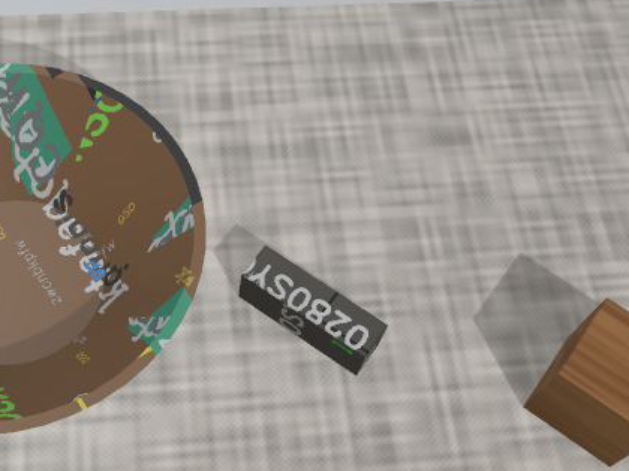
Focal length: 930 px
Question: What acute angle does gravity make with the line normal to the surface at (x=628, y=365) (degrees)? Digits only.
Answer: 0

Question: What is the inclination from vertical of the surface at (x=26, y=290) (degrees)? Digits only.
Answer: 90

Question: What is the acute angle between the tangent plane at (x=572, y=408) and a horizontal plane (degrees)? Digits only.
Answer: 90

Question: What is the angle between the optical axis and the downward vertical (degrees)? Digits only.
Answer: 30

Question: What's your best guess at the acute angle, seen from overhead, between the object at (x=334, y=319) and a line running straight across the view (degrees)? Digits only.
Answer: 33

